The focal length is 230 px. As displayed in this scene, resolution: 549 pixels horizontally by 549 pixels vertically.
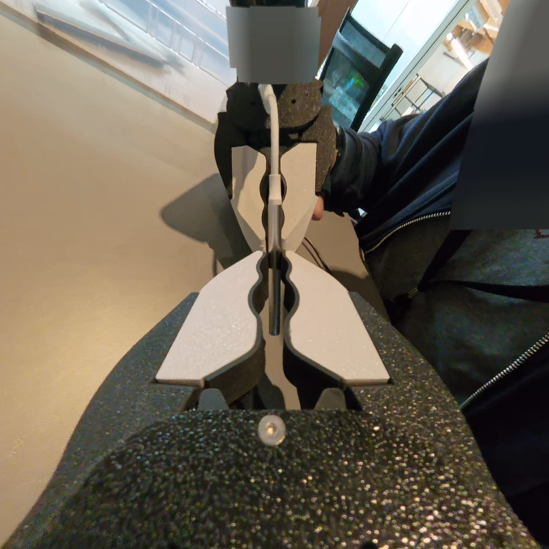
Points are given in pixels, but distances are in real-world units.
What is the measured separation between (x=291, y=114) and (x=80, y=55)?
265 millimetres

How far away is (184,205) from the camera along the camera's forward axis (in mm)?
212

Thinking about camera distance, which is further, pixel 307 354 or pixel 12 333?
pixel 12 333

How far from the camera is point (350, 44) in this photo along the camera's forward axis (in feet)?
3.072

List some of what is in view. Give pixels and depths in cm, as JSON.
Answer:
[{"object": "beige table", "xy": [89, 237], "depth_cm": 15.2}, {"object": "thin dark hub", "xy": [274, 297], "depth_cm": 13.9}]

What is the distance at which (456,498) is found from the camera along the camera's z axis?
0.132 feet

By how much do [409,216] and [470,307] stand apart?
128 mm

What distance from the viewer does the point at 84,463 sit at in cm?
4.7

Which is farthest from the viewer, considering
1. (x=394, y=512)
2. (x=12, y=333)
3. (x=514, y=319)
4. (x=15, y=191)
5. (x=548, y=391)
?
(x=514, y=319)

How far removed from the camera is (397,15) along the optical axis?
2.766 m

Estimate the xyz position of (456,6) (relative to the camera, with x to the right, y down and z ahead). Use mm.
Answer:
(1584, -2333, 2005)

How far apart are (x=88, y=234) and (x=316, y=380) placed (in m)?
0.170

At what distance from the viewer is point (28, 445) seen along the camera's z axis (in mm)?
94

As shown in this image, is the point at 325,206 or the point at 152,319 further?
the point at 325,206

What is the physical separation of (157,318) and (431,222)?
0.299 meters

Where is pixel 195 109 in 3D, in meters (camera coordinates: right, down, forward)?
(-0.107, -0.221, 0.310)

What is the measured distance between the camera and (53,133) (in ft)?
0.591

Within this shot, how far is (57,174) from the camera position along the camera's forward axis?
163 mm
